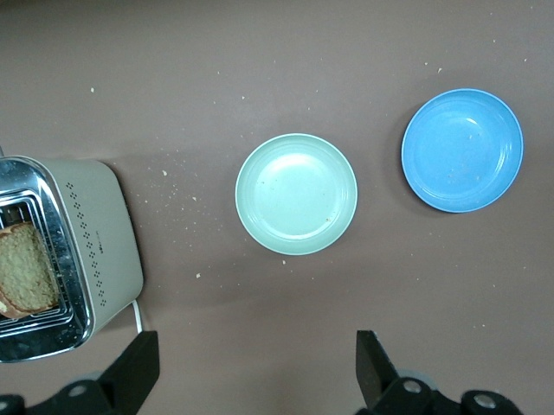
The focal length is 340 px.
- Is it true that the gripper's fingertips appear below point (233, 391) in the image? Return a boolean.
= False
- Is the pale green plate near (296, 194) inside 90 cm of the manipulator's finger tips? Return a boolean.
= True
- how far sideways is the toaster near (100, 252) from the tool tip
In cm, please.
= left by 23.4
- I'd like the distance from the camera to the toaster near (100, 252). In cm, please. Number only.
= 45.4
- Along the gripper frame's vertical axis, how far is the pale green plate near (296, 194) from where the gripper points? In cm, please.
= up by 5.4
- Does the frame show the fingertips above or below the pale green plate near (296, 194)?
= Below
